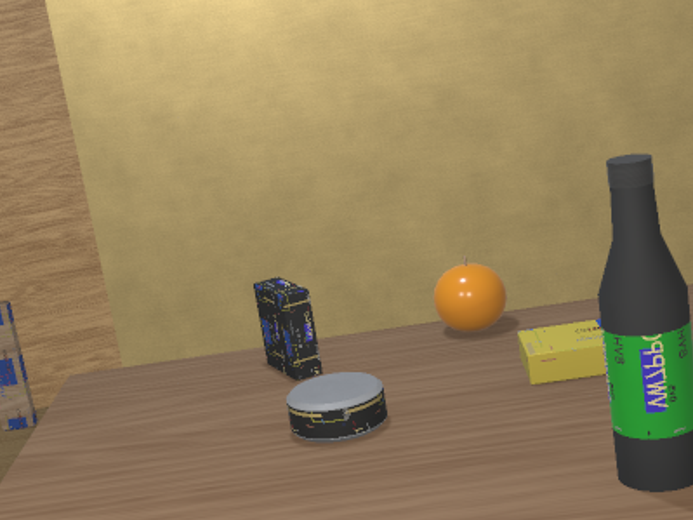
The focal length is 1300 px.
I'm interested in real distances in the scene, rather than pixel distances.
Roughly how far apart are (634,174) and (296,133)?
0.816m

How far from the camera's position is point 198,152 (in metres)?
1.653

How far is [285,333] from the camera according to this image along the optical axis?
1.263 meters

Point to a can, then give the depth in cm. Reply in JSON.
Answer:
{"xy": [336, 407], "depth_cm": 108.9}

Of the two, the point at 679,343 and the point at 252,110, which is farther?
the point at 252,110

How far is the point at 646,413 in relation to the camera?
2.970ft

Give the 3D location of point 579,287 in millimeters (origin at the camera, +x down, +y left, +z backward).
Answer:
(36, -298, -1694)

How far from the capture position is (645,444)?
0.913 m

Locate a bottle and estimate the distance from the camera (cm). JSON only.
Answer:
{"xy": [646, 341], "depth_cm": 89.2}

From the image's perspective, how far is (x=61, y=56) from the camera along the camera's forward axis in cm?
162.5

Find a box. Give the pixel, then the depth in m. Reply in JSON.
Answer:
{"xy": [289, 327], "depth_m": 1.256}

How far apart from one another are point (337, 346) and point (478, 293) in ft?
0.530

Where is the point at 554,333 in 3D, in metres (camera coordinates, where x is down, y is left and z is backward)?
(0.067, -0.190, -1.202)

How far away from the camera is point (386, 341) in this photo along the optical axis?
4.424 feet

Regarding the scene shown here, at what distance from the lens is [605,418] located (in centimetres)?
106.3

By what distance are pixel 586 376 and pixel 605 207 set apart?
54.9 centimetres

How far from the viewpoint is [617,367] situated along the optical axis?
910 mm

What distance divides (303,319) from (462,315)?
163mm
